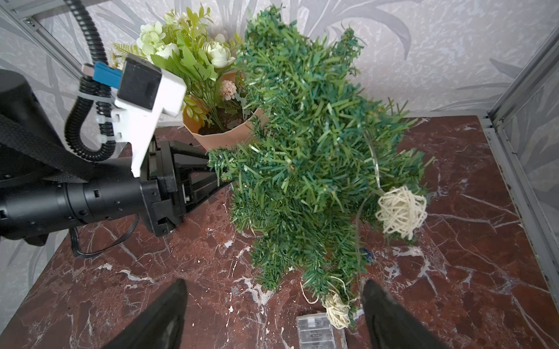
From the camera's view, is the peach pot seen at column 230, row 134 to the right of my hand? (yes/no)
no

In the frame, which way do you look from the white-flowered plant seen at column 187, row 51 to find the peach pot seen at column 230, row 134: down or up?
down

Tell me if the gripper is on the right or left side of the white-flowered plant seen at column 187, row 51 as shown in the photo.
right

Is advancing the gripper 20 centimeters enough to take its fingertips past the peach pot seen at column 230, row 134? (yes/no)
no

